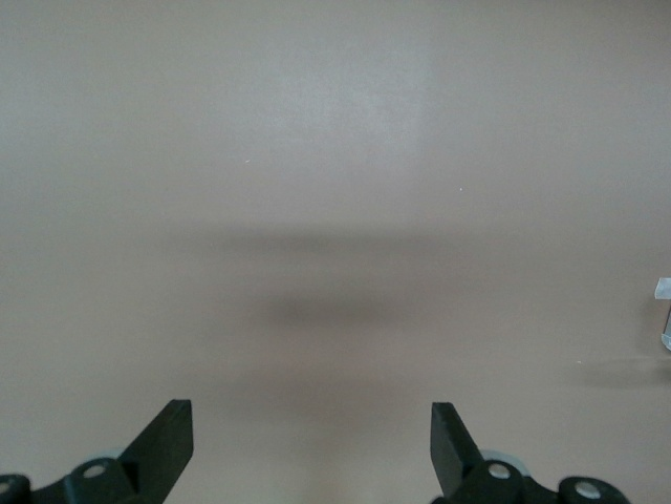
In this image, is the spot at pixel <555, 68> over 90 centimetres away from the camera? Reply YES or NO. NO
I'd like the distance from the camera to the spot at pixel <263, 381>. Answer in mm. approximately 591 millimetres
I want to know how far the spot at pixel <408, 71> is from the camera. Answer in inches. approximately 19.3 inches
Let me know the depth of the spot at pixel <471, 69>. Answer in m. approximately 0.489 metres
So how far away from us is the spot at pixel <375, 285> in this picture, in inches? approximately 21.9 inches
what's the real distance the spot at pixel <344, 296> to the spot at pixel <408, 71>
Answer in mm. approximately 297 millimetres
